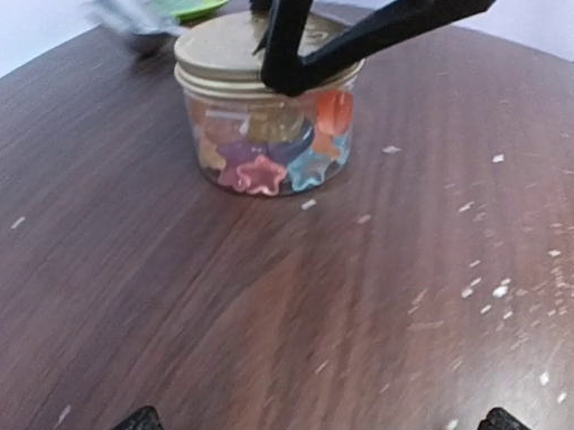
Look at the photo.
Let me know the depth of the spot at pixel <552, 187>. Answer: Roughly 18.4 centimeters.
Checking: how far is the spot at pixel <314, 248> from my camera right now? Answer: Roughly 15.1 centimeters.
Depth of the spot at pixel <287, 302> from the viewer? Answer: Roughly 13.3 centimeters.
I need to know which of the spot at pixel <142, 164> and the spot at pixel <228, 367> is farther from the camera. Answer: The spot at pixel <142, 164>.
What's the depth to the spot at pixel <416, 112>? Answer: Roughly 24.2 centimeters.
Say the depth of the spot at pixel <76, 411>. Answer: Roughly 10.0 centimeters.
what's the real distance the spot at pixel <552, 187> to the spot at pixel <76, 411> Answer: Roughly 25.5 centimeters.
